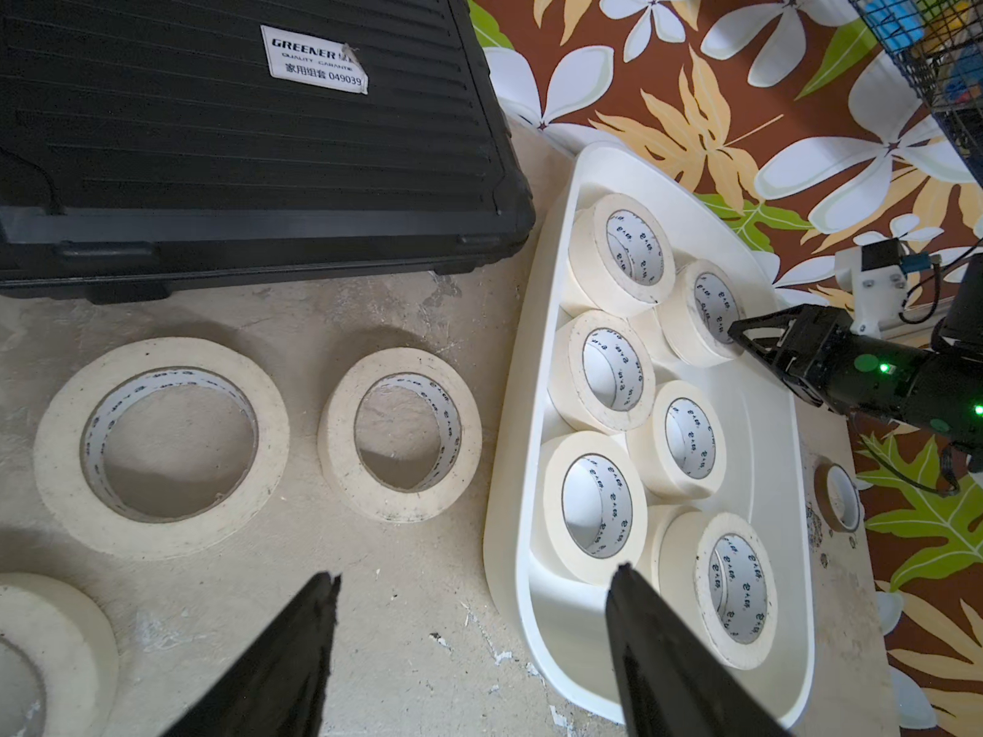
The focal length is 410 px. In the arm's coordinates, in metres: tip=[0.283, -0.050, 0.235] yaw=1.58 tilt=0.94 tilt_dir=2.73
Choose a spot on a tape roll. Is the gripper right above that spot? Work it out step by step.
Tape roll: at (410, 370)
Spot straight below the gripper: (318, 553)
Offset right in the picture ≈ 0.042 m
Offset up in the picture ≈ 0.118 m
Picture right, in the arm's axes = (cos(yaw), sin(yaw)) = (cos(1.58), sin(1.58)) = (-0.009, 1.000)
Picture up, in the arm's axes = (-sin(yaw), cos(yaw)) = (-1.000, -0.009)
Move = offset right × picture right + offset up × picture up = 0.042 × (-0.009, 1.000) + 0.118 × (-1.000, -0.009) = (-0.118, 0.041) m
New position = tip + move = (0.283, -0.050) + (-0.118, 0.041) = (0.165, -0.009) m
Distance to move = √((-0.118)² + 0.041²) = 0.125 m
Lined up (within 0.02 m)? 0.125 ≥ 0.02, so no
